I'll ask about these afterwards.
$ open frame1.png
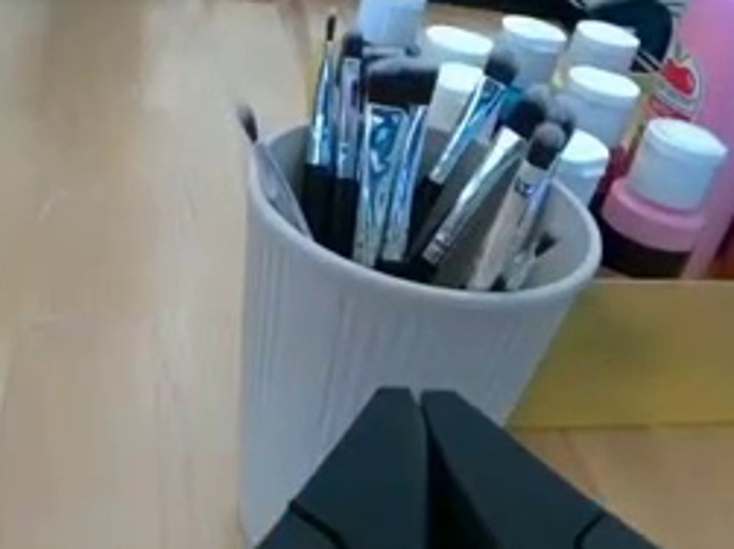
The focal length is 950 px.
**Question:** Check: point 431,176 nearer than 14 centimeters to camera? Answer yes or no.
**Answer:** No.

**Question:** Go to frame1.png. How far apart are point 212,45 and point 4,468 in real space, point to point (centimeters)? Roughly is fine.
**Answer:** 36 centimeters.

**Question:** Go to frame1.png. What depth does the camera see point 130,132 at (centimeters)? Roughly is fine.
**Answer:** 45 centimeters.

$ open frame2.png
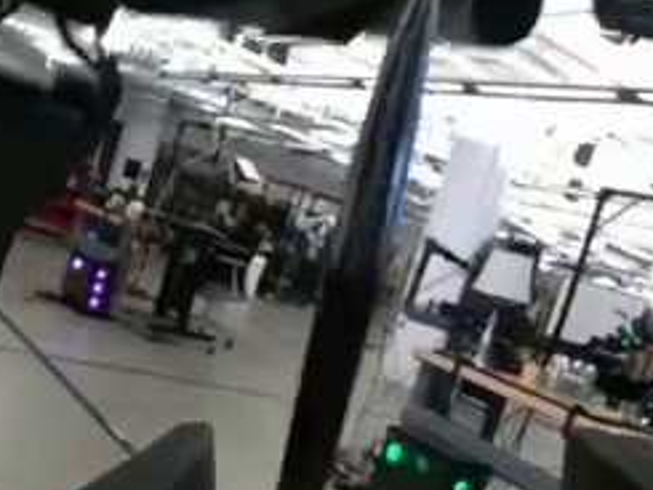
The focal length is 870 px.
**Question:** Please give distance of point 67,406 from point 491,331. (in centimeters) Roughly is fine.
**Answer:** 206 centimeters.

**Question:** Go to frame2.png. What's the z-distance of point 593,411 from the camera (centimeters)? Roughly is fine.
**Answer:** 351 centimeters.

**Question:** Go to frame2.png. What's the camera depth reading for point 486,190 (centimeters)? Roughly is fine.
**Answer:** 511 centimeters.

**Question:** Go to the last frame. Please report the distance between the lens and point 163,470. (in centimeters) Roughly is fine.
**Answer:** 9 centimeters.

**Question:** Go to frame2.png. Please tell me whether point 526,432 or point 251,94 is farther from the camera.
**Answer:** Point 251,94.

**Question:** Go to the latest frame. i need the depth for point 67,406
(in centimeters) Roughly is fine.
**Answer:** 415 centimeters.

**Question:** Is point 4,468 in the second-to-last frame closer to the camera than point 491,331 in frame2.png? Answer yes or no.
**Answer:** Yes.

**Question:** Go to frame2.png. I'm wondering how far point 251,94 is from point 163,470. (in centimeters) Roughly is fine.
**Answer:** 561 centimeters.

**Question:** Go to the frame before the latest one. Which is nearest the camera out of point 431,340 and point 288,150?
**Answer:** Point 431,340.

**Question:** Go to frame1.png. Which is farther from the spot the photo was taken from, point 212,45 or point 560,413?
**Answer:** Point 212,45.

